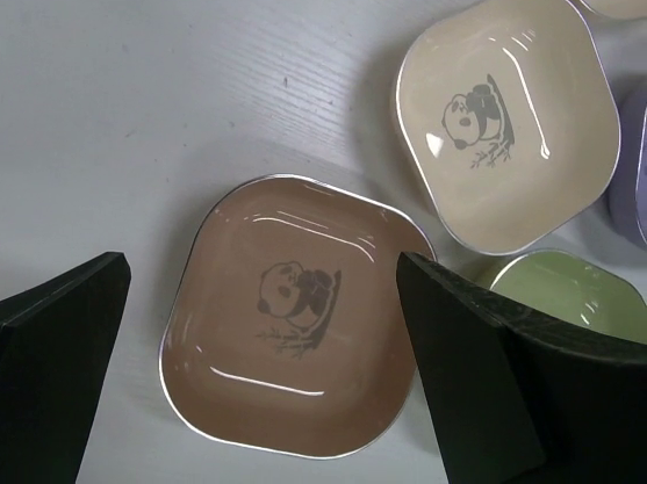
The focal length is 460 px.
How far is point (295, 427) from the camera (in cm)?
26.4
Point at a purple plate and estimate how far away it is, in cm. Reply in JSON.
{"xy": [627, 193], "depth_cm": 29.7}
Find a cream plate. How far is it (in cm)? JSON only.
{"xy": [505, 109], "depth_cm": 30.0}
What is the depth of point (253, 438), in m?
0.25
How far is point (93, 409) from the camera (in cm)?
12.4
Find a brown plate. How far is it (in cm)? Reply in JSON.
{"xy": [287, 356], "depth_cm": 27.0}
